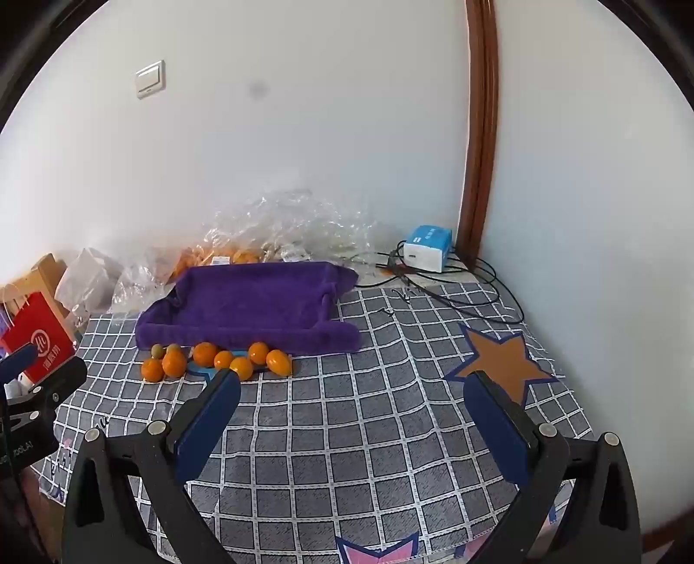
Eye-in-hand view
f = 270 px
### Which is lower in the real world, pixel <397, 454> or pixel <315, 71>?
Pixel <397, 454> is lower.

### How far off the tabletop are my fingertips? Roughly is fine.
The drop is 8 inches.

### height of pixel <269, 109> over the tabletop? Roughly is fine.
Its height is 14 inches.

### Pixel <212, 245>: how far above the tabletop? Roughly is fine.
Its height is 2 inches.

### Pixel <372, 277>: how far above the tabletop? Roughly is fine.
Its height is 0 inches.

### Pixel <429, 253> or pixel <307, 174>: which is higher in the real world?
It's pixel <307, 174>.

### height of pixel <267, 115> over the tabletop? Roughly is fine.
Its height is 13 inches.

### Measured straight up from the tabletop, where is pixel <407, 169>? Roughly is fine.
Its height is 7 inches.

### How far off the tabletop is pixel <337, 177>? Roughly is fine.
Its height is 7 inches.

